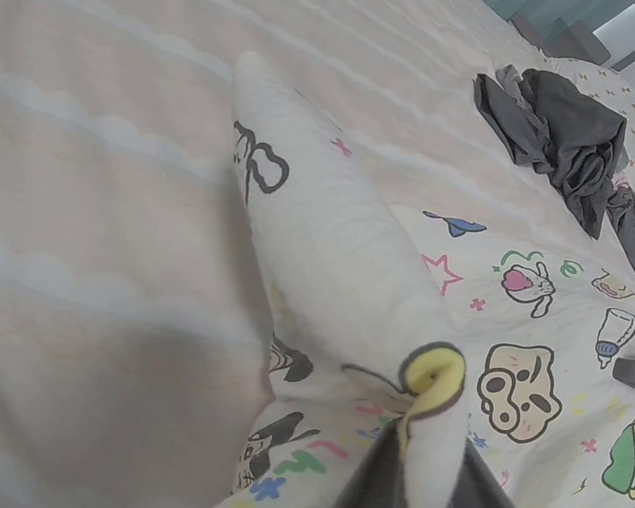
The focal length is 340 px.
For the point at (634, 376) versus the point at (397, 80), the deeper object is the point at (397, 80).
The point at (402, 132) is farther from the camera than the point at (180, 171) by 10.6cm.
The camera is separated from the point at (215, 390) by 13.3cm.
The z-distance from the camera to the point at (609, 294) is 15.9cm.
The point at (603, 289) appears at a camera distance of 16.4cm.
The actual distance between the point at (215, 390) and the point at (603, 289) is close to 22.4cm.
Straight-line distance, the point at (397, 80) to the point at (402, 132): 7.7cm.
